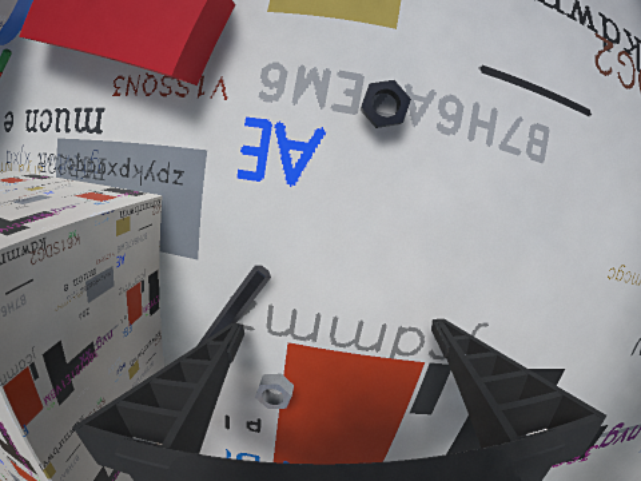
Operator: What is the distance between the camera and the box at pixel (32,313)?
Options: 11.2 cm | 6.3 cm
Robot: 6.3 cm
Operator: Tell me whether the block at pixel (134,31) is closer to the camera than the nut at pixel (273,397).
Options: No | Yes
Robot: Yes
Operator: The surface at (315,48) or the surface at (309,275), farther from camera?
Options: the surface at (315,48) | the surface at (309,275)
Robot: the surface at (309,275)
Operator: Need to know the nearer one: the surface at (480,98) or the surface at (371,338).
Options: the surface at (371,338) | the surface at (480,98)
Robot: the surface at (480,98)
Operator: From the camera, how far is the surface at (582,139)?
Options: 11.0 cm | 5.1 cm
Robot: 11.0 cm
Operator: From this vantage point, how far off is the surface at (399,148)?
Options: 30.0 cm | 12.0 cm | 19.0 cm
Robot: 12.0 cm
